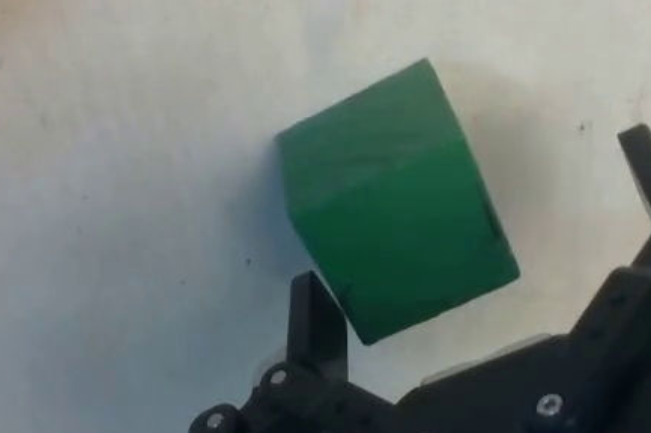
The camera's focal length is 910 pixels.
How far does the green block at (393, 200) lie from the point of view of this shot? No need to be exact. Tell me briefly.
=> From where the picture was taken, the green block at (393, 200) is about 0.24 m away.
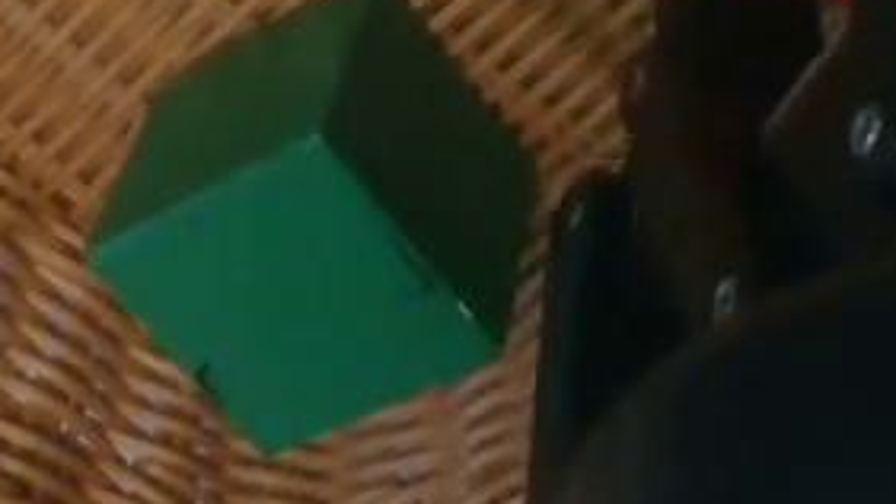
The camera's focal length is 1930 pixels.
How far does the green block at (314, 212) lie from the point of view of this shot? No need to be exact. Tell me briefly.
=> From where the picture was taken, the green block at (314, 212) is about 0.30 m away.
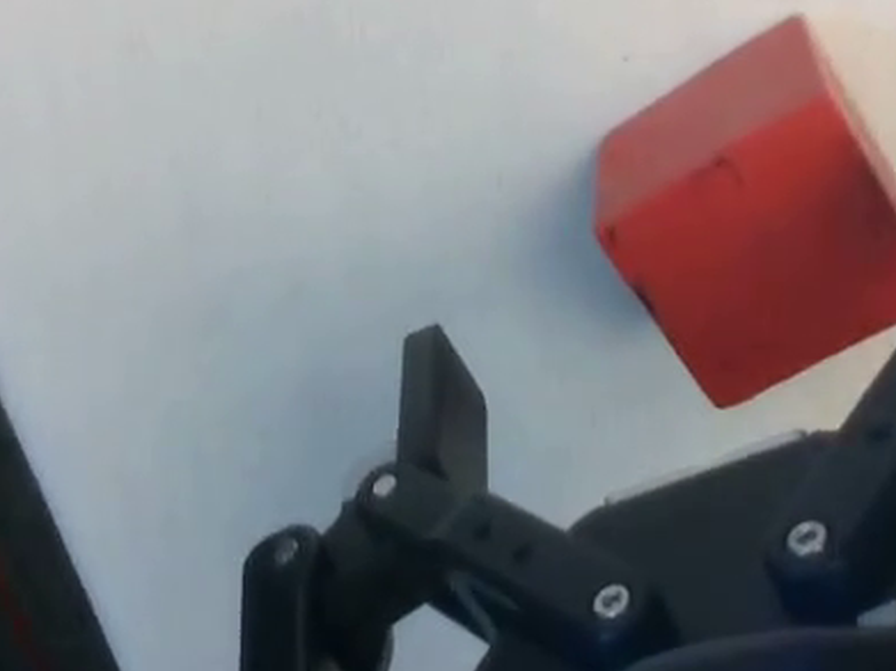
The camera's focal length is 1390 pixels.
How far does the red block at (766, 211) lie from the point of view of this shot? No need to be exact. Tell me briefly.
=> From where the picture was taken, the red block at (766, 211) is about 0.25 m away.
